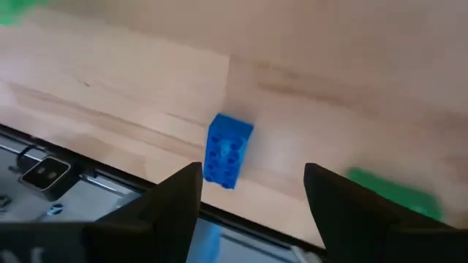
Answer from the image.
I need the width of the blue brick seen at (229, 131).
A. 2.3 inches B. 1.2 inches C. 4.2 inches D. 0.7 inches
B
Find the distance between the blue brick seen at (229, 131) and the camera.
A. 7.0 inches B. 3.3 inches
A
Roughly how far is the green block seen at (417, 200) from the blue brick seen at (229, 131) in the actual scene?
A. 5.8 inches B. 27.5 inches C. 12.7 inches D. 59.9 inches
A
